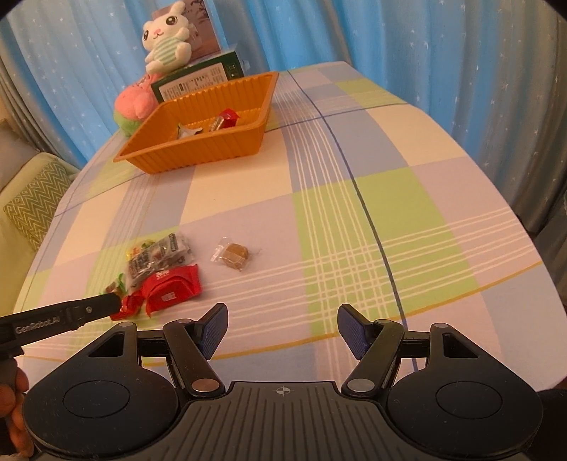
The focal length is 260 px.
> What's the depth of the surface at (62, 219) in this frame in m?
0.441 m
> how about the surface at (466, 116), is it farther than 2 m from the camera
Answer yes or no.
no
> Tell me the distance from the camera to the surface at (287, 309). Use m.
0.215 m
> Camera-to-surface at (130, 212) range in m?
0.367 m
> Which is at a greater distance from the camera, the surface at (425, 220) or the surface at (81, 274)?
the surface at (81, 274)
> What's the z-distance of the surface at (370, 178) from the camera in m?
0.289 m
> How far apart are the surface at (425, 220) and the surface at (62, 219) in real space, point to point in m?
0.673 m
